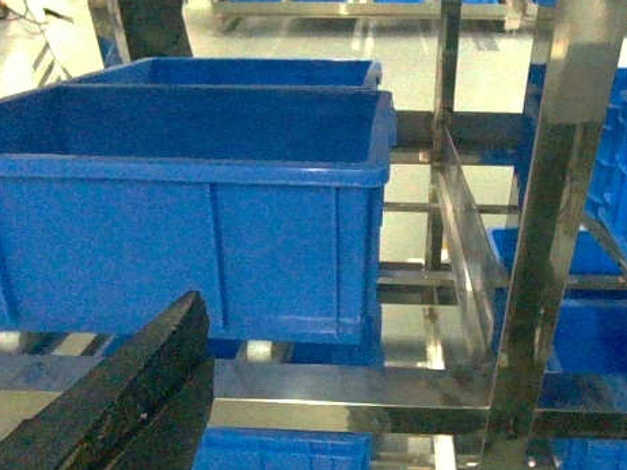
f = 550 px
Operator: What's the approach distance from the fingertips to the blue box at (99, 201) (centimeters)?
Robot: About 29.3 centimeters, forward only.
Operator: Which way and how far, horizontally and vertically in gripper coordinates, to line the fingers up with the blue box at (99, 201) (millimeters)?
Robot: Move 239 millimeters to the left and 171 millimeters down.
